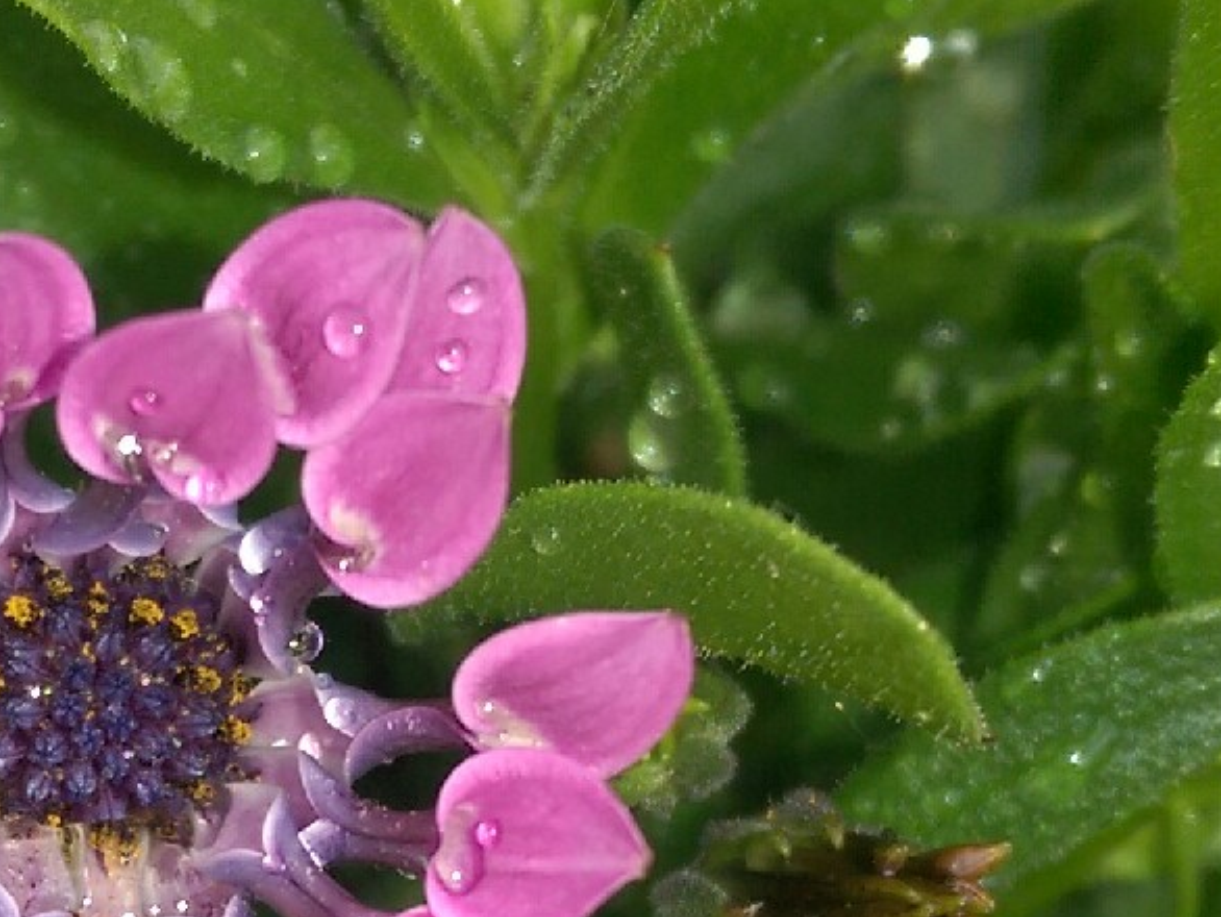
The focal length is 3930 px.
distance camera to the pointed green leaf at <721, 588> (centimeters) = 16.9
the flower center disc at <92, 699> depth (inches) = 7.2
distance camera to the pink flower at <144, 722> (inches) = 7.2
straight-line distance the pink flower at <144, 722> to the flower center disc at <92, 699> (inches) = 0.1
